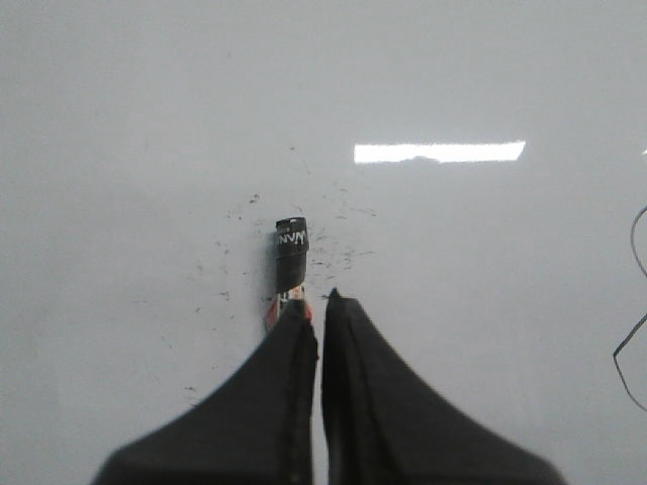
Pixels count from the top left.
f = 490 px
How far is pixel (x=104, y=291) away from pixel (x=54, y=136)?
A: 106 millimeters
B: 179 millimeters
A: 106 millimeters
Find the distance between pixel (x=457, y=132) and the camera.
A: 325 millimeters
B: 514 millimeters
A: 325 millimeters
Tell me how far it is between pixel (x=86, y=409) and pixel (x=457, y=132).
A: 193 millimeters
B: 313 millimeters
C: 120 millimeters
D: 507 millimeters
B: 313 millimeters
Pixel (x=371, y=126) is how far from the camera?
A: 324 millimeters
B: 703 millimeters
C: 149 millimeters
A: 324 millimeters
I'd like the distance from the camera to pixel (x=467, y=255).
A: 158 millimeters
B: 706 millimeters
C: 334 millimeters
C: 334 millimeters
Where along the depth axis is pixel (x=54, y=136), counting from the camera?
A: 563 millimeters
B: 982 millimeters
C: 1712 millimeters
D: 323 millimeters
D: 323 millimeters
What's the camera depth reading for pixel (x=92, y=216)?
A: 329 millimeters
B: 157 millimeters
A: 329 millimeters
Estimate the distance from the camera to pixel (x=104, y=291).
A: 190 millimeters
B: 334 millimeters
C: 585 millimeters
B: 334 millimeters
